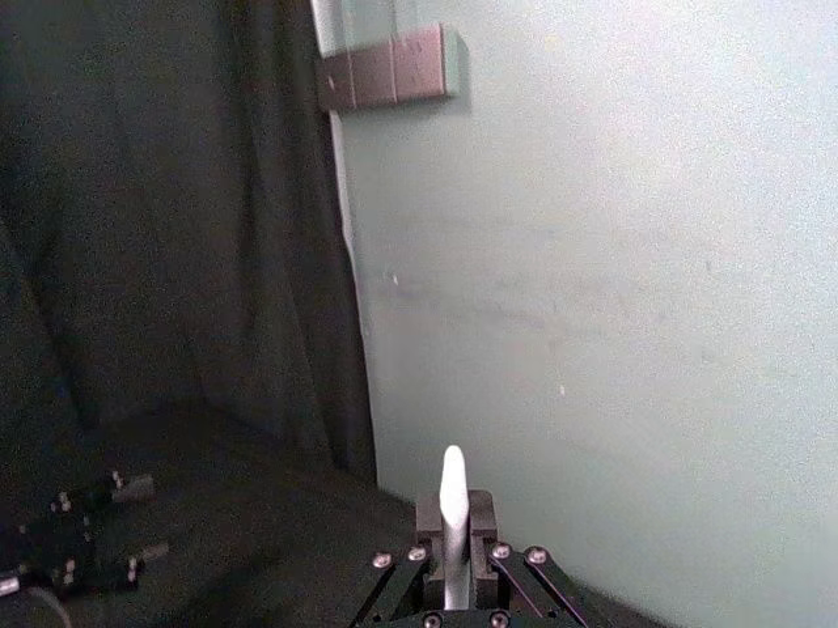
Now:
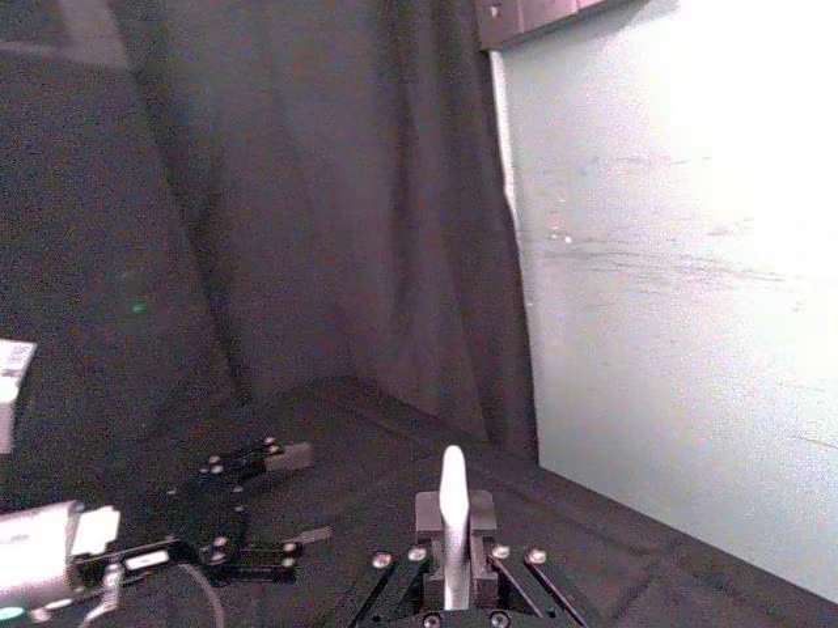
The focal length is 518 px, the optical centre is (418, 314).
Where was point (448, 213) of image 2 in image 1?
[292, 252]
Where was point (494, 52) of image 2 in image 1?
[333, 116]
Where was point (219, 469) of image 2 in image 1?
[68, 505]
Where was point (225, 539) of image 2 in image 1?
[75, 562]
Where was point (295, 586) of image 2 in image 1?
[136, 598]
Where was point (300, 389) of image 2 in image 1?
[146, 414]
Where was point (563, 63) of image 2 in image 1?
[390, 133]
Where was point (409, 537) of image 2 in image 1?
[241, 546]
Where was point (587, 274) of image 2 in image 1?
[410, 309]
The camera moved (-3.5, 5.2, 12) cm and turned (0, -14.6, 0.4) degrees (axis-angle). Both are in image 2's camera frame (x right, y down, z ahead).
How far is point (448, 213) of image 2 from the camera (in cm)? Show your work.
Same point in image 1: (292, 252)
Lens distortion: small
Corrected for the turn = (292, 252) rotated by (0, 14.6, -0.4) degrees = (426, 254)
Parallax in y = 254 - 213 = 41 px
Pixels from centre = 254 - 314 = -60 px
Depth = (focal length * move down - pixels from centre * move ahead) / parallax = (518 * 5.2 - (-60) * 12) / 41 = (2693.6 - (-720)) / 41 = 3413.6 / 41 = 83.3 cm
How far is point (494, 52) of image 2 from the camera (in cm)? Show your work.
Same point in image 1: (333, 116)
Lens distortion: small
Corrected for the turn = (333, 116) rotated by (0, 14.6, -0.4) degrees = (465, 118)
Parallax in y = 118 - 52 = 66 px
Pixels from centre = 118 - 314 = -196 px
Depth = (focal length * move down - pixels from centre * move ahead) / parallax = (518 * 5.2 - (-196) * 12) / 66 = (2693.6 - (-2352)) / 66 = 5045.6 / 66 = 76.4 cm
